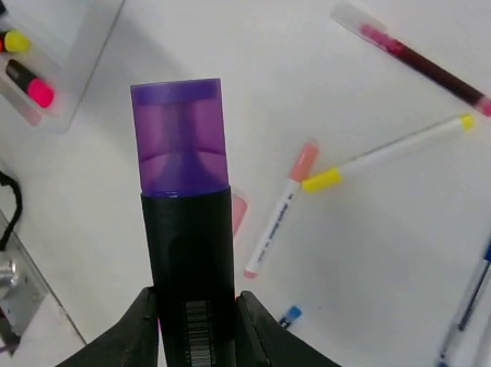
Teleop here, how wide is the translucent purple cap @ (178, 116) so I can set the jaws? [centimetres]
2.6 centimetres

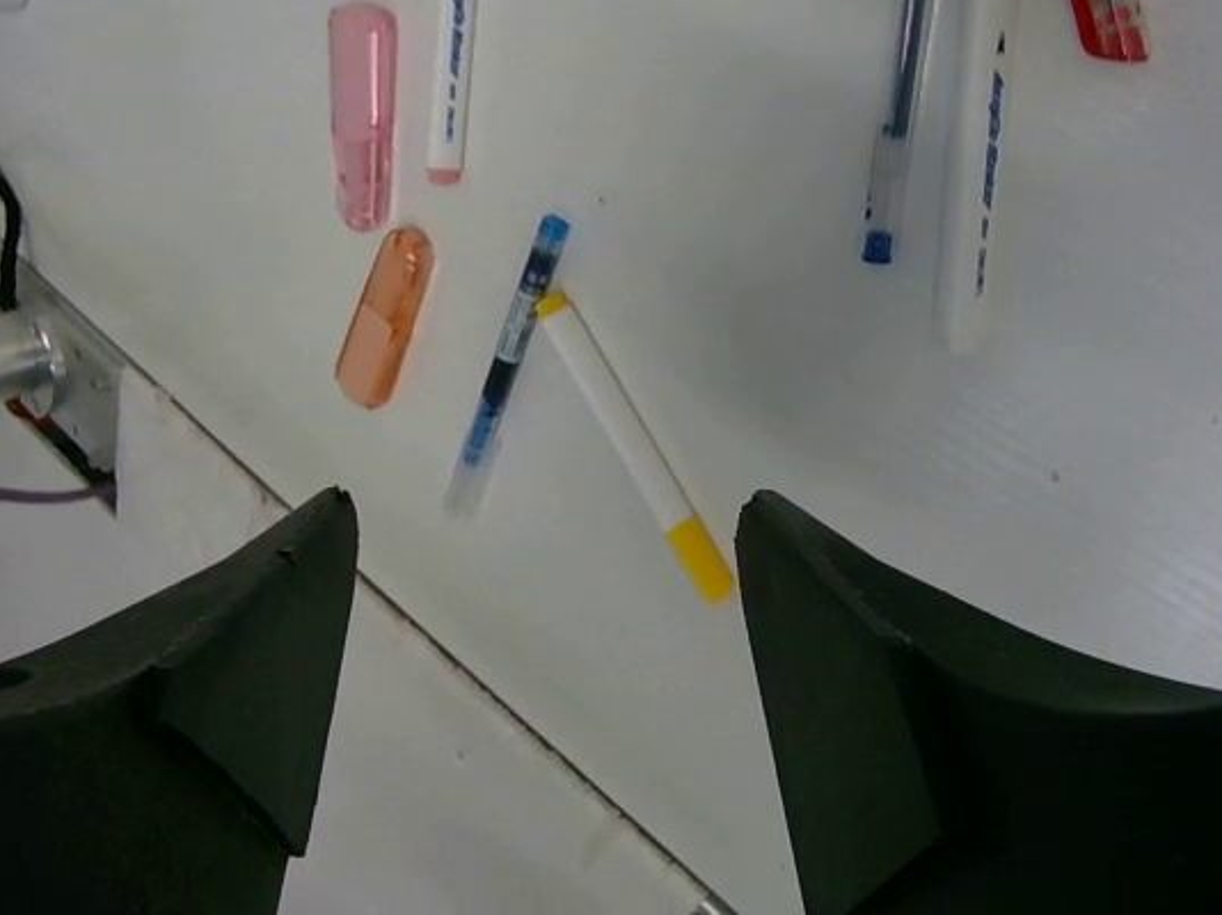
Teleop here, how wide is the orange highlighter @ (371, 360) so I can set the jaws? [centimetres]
2.5 centimetres

